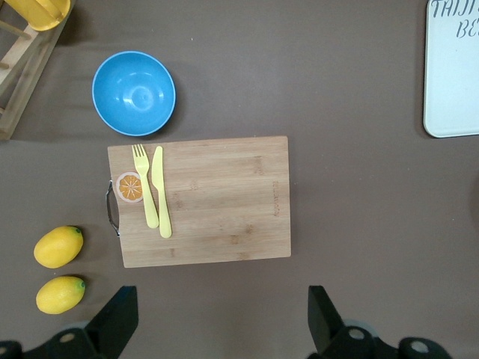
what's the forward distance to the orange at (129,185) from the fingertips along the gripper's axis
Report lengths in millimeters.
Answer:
roughly 371mm
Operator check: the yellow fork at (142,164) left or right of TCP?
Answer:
left
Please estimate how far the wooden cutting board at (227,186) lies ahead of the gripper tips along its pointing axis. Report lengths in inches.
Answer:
roughly 15.0in
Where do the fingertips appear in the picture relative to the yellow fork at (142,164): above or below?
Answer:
below
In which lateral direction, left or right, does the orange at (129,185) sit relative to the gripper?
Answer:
left
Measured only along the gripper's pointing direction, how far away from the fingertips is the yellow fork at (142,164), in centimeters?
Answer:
roughly 36.8cm
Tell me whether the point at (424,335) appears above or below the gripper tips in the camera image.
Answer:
below
